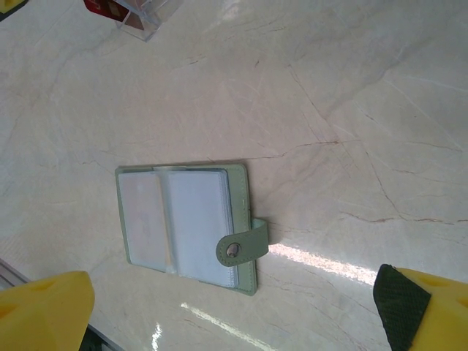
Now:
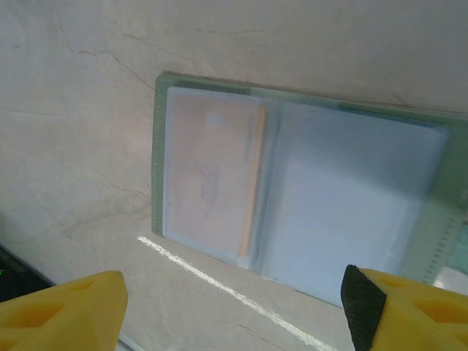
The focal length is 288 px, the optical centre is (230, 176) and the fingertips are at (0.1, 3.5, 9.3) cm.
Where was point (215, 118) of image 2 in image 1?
[140, 187]
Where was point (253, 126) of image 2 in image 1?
[156, 187]
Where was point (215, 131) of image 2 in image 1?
[142, 194]
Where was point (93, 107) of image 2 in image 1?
[92, 192]
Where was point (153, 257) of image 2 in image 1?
[133, 282]
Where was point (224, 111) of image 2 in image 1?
[142, 182]
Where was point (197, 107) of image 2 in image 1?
[132, 183]
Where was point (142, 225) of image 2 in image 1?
[124, 260]
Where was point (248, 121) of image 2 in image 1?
[154, 185]
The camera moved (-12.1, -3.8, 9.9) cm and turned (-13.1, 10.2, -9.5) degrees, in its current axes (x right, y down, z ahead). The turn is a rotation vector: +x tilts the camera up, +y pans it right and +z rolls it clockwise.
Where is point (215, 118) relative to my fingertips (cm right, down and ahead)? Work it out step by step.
Same point in image 1: (140, 187)
Lens distortion: small
With the camera's turn undone = (140, 187) rotated by (13.1, -10.2, 9.5) degrees = (82, 98)
Shift in x = 82 - 215 = -133 px
Pixels from centre = 82 - 230 = -148 px
Depth = (focal length · move right - pixels from centre · move ahead) / shift = (288 · (-12.1) - (-148) · 9.9) / (-133) = (-3484.8 - (-1465.2)) / (-133) = -2019.6 / (-133) = 15.2 cm
Right of the camera = (x - centre x) · depth / focal length = (215 - 230) · 15.2 / 288 = -0.8 cm
Down from the camera = (y - centre y) · depth / focal length = (118 - 176) · 15.2 / 288 = -3.1 cm
Offset = (right, down, depth) - fingertips = (-0.8, -3.1, 15.2) - (0.1, 3.5, 9.3) = (-0.9, -6.6, 5.9) cm
Between the fingers? no
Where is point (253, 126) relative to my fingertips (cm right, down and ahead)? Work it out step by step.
Same point in image 1: (156, 187)
Lens distortion: small
With the camera's turn undone = (156, 187) rotated by (13.1, -10.2, 9.5) degrees = (100, 101)
Shift in x = 100 - 253 = -153 px
Pixels from centre = 100 - 230 = -130 px
Depth = (focal length · move right - pixels from centre · move ahead) / shift = (288 · (-12.1) - (-130) · 9.9) / (-153) = (-3484.8 - (-1287)) / (-153) = -2197.8 / (-153) = 14.4 cm
Right of the camera = (x - centre x) · depth / focal length = (253 - 230) · 14.4 / 288 = 1.1 cm
Down from the camera = (y - centre y) · depth / focal length = (126 - 176) · 14.4 / 288 = -2.5 cm
Offset = (right, down, depth) - fingertips = (1.1, -2.5, 14.4) - (0.1, 3.5, 9.3) = (1.0, -6.0, 5.1) cm
Between the fingers? no
